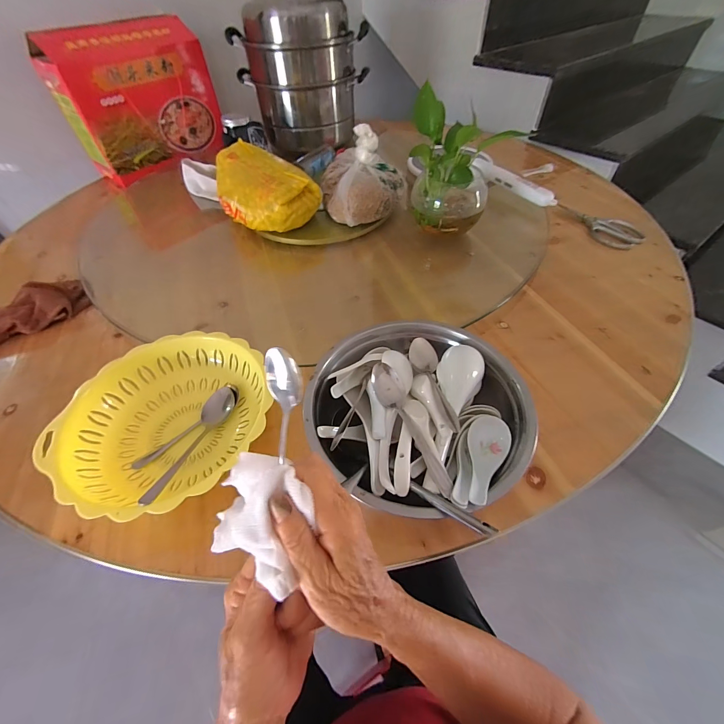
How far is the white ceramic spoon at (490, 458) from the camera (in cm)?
35.1
